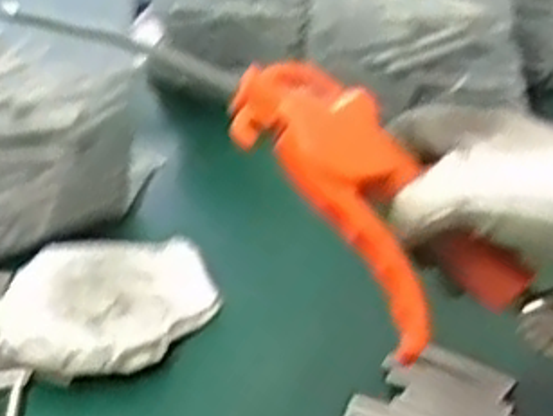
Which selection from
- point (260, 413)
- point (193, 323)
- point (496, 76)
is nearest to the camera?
point (260, 413)

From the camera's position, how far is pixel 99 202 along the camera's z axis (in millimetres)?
645

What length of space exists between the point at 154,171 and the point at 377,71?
6.32 inches

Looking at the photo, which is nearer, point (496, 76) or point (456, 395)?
point (456, 395)

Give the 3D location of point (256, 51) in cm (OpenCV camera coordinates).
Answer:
(-1.4, -10.8, 75.1)

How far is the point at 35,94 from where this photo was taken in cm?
60.2

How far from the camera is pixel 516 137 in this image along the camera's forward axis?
1.411ft

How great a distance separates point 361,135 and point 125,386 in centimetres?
17.7

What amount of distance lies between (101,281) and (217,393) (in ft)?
0.367

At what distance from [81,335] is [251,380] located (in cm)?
8.5

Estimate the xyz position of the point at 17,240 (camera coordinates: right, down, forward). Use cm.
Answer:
(-14.9, 1.9, 62.5)

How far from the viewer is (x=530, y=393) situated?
1.682ft

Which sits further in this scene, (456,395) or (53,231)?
(53,231)

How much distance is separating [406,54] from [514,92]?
0.096 metres

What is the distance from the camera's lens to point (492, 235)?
16.39 inches

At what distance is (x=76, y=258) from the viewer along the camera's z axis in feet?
2.035

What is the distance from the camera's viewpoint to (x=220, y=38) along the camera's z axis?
75.4 cm

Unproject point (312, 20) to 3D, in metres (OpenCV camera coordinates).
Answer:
(0.024, -0.125, 0.733)

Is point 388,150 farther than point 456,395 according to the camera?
No

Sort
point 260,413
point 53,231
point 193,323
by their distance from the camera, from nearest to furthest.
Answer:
point 260,413 → point 193,323 → point 53,231

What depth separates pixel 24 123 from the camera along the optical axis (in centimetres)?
59.2

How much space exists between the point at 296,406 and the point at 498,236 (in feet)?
0.468

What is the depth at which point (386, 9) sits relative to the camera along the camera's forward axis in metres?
0.694
